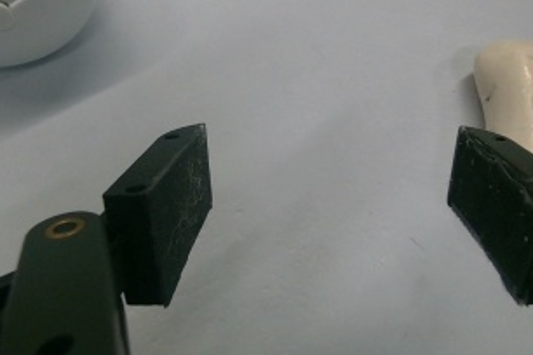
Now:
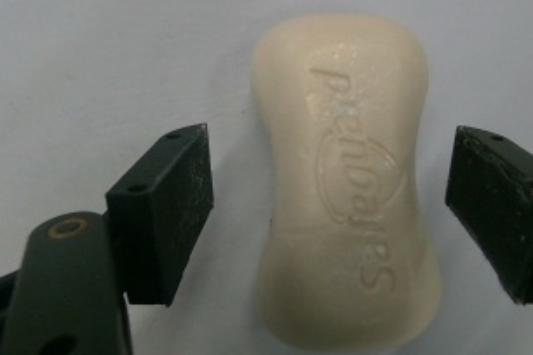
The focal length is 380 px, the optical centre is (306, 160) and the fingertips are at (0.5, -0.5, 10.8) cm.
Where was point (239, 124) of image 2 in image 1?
[451, 97]
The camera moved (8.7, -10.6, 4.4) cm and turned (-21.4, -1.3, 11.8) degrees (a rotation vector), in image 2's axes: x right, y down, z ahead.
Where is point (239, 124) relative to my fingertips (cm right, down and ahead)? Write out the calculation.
Same point in image 1: (451, 97)
Lens distortion: small
With the camera's turn undone = (451, 97) rotated by (21.4, 1.3, -11.8) degrees = (451, -104)
Parallax in y = -104 − 124 = -228 px
Pixels from centre = -104 − 160 = -264 px
Depth = (focal length × move down − pixels from centre × move ahead) / parallax = (380 × (-10.6) − (-264) × 4.4) / (-228) = (-4028 − (-1161.6)) / (-228) = -2866.4 / (-228) = 12.6 cm
Right of the camera = (x − centre x) × depth / focal length = (239 − 306) × 12.6 / 380 = -2.2 cm
Down from the camera = (y − centre y) × depth / focal length = (124 − 160) × 12.6 / 380 = -1.2 cm
Offset = (right, down, depth) − fingertips = (-2.2, -1.2, 12.6) − (0.5, -0.5, 10.8) = (-2.7, -0.7, 1.8) cm
Between the fingers? no
